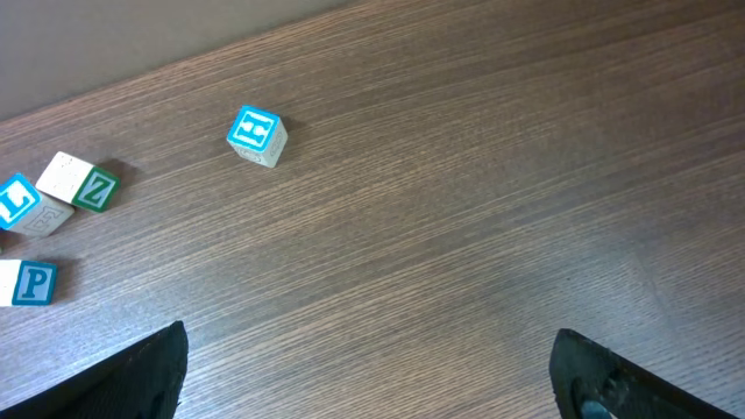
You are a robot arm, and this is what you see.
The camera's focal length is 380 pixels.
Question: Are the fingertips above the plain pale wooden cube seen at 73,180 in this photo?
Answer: no

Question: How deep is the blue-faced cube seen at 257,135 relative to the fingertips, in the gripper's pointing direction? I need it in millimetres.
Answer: about 196 millimetres

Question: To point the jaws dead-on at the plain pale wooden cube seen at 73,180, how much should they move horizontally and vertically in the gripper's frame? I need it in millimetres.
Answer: left: 208 millimetres and down: 20 millimetres

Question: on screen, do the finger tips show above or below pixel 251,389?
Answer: above

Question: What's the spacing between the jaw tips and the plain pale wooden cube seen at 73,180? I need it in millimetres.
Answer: about 272 millimetres

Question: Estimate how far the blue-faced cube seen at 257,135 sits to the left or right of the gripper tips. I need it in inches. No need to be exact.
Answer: left: 3 inches

